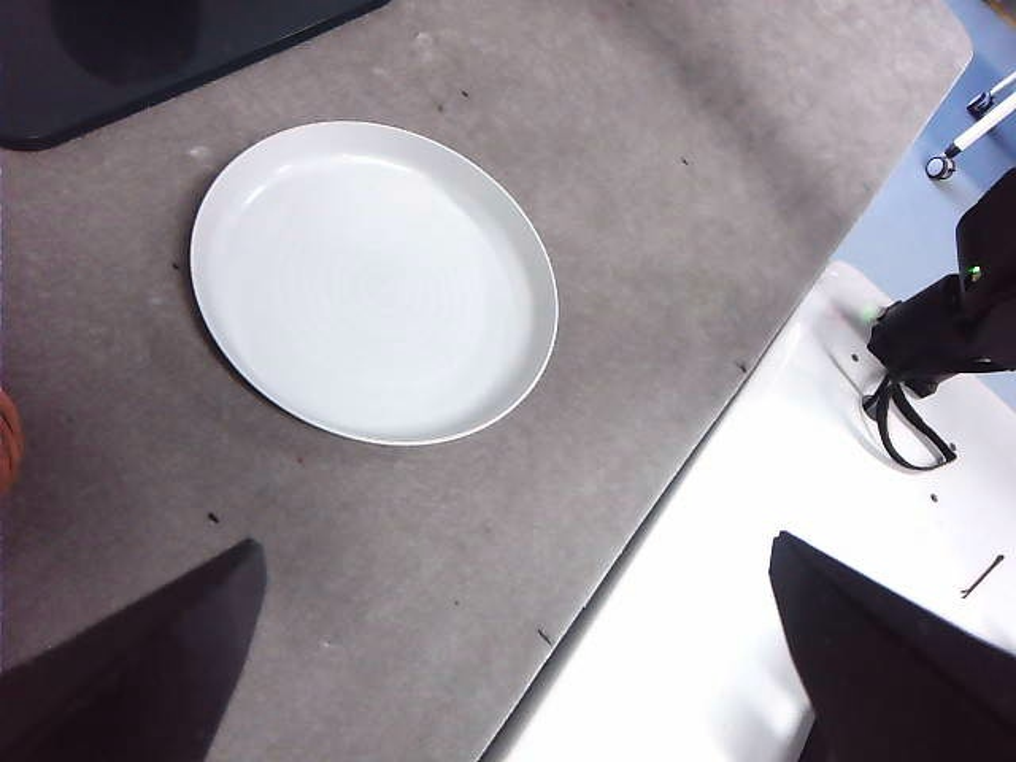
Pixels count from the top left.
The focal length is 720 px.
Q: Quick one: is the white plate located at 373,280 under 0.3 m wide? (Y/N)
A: Y
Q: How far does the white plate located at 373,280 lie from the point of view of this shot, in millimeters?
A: 382 mm
